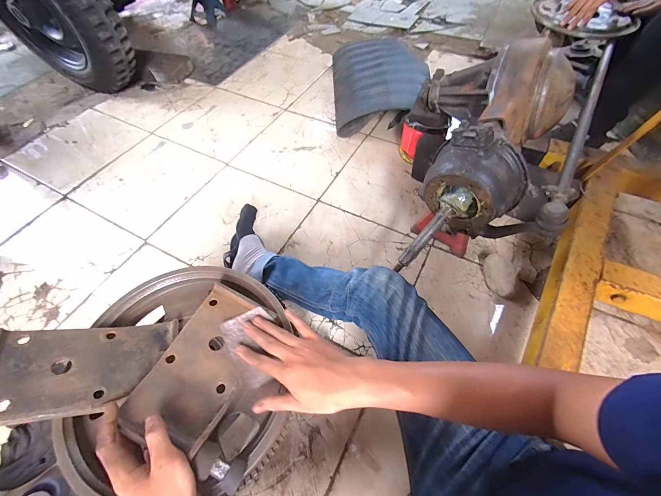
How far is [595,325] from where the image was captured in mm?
777

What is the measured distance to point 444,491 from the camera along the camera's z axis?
0.38m

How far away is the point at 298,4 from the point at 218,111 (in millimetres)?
1125

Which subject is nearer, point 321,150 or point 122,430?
point 122,430

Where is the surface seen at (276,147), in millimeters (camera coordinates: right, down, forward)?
(-215, -403, 1202)

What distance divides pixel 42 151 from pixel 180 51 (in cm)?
89.0

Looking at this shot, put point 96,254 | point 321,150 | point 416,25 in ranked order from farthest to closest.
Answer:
point 416,25 > point 321,150 > point 96,254

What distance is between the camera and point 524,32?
156.8 centimetres

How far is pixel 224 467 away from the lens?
330mm

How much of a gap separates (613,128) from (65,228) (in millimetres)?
2009

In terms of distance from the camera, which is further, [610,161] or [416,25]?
[416,25]

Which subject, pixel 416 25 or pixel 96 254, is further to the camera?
pixel 416 25

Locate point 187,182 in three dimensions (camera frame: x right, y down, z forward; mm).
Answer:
(-524, -242, 1103)

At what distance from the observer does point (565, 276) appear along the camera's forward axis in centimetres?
66.5

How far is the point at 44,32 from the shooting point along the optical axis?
1219 millimetres

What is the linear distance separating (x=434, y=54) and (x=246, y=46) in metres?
1.02

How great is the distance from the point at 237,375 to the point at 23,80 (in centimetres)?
207.8

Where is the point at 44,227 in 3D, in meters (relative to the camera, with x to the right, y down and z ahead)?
(-0.960, -0.070, 1.013)

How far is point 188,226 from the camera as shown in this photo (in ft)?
3.26

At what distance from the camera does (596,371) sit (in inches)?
27.79

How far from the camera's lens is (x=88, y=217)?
1.01 m

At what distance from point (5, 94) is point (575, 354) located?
2399mm

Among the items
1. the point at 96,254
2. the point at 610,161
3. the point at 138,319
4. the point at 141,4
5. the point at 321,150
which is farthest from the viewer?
the point at 141,4
